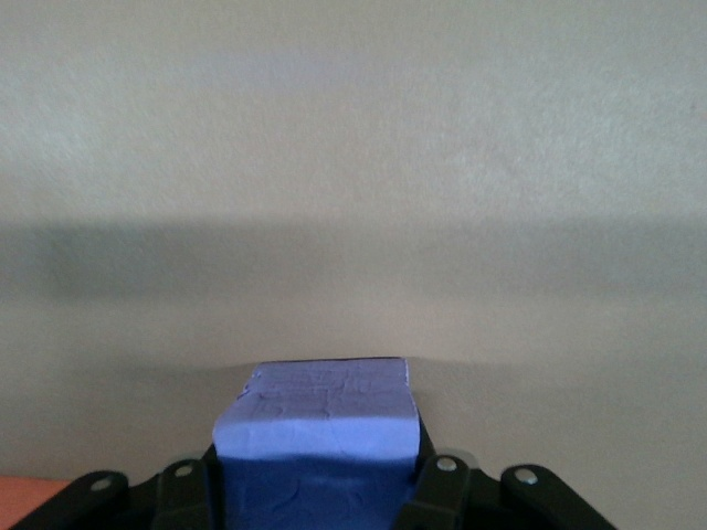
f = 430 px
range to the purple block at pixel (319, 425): 11.9 cm
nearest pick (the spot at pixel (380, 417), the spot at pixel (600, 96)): the spot at pixel (380, 417)
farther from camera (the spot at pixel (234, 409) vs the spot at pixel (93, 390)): the spot at pixel (93, 390)
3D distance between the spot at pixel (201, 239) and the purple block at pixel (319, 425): 8.9 cm
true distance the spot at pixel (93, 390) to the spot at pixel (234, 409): 8.7 cm
